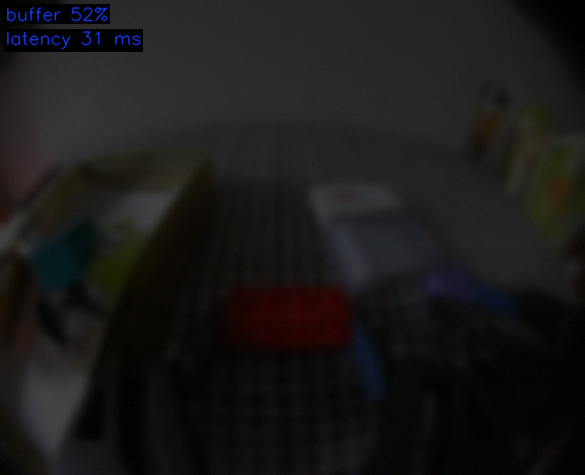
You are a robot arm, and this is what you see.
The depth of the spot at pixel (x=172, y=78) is 10.5 inches.
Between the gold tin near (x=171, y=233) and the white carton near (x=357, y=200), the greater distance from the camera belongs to the white carton.
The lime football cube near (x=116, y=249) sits 4.2 inches from the camera.
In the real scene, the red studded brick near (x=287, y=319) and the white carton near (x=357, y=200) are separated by 4.4 inches, point to point.
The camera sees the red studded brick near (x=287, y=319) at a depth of 4.0 inches.
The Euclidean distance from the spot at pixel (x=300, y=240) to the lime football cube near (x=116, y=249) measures 5.1 inches.
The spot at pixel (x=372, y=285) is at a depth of 5.3 inches.
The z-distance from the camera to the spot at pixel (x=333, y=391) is 4.0 inches.
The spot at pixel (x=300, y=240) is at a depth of 6.7 inches.
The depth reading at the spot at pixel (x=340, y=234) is 6.0 inches.
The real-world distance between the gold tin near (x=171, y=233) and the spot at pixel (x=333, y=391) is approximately 4.8 inches.
